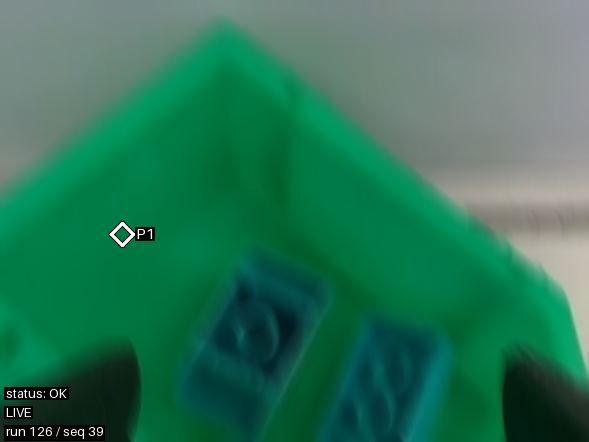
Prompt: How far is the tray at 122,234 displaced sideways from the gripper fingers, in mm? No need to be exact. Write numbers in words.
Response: seventy millimetres to the left

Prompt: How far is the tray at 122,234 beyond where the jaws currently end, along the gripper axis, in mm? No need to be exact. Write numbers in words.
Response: eighty millimetres

